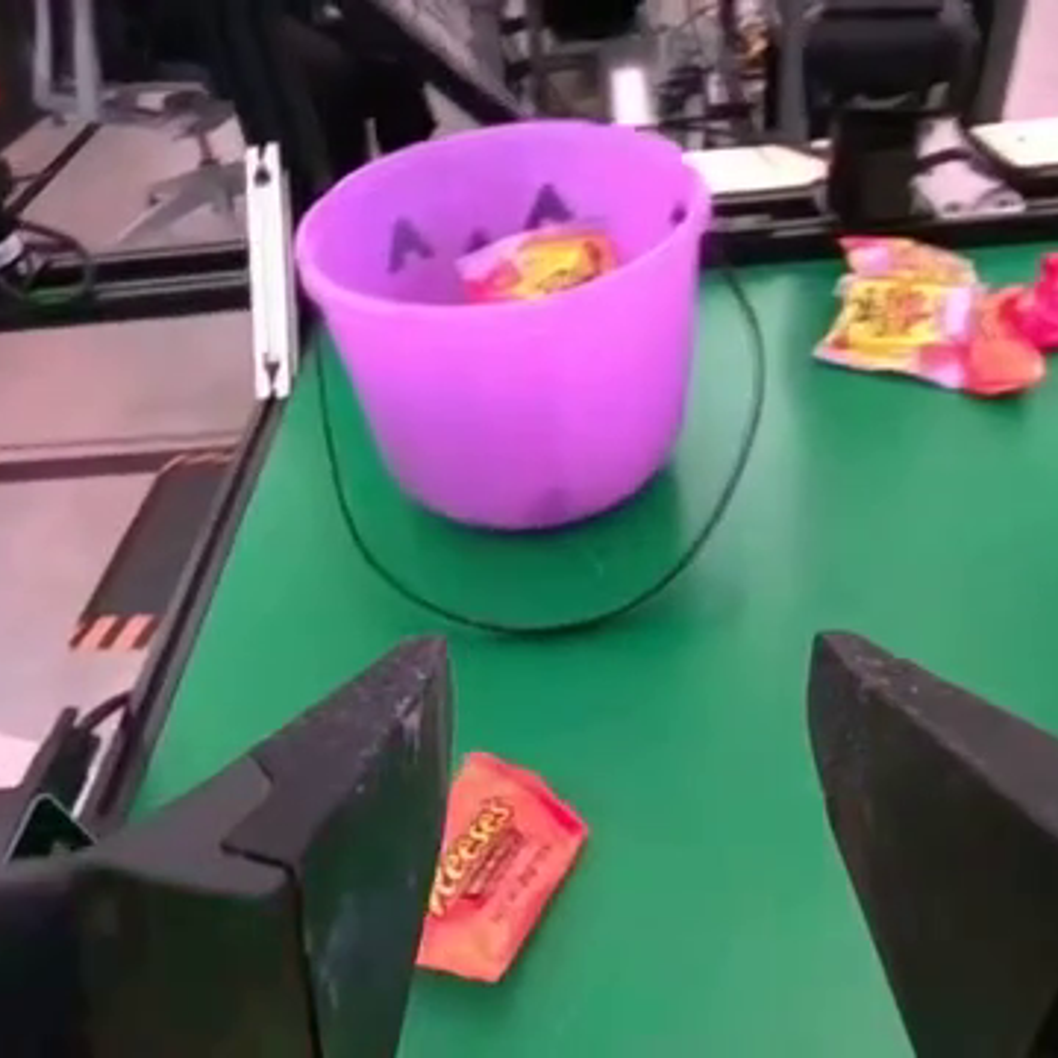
the purple bucket_width ... 0.15 m.
camera range to the purple bucket ... 0.37 m.
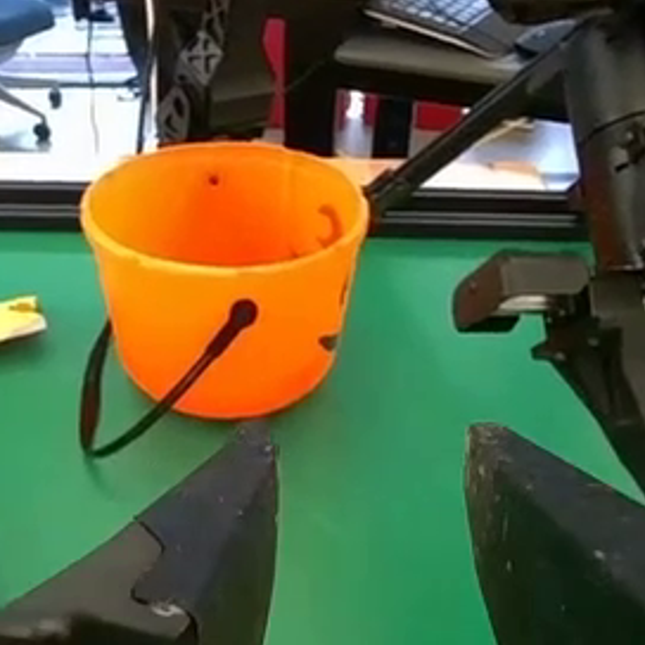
the orange bucket @ x=226, y=224_width ... 0.15 m.
camera range to the orange bucket @ x=226, y=224 ... 0.58 m.
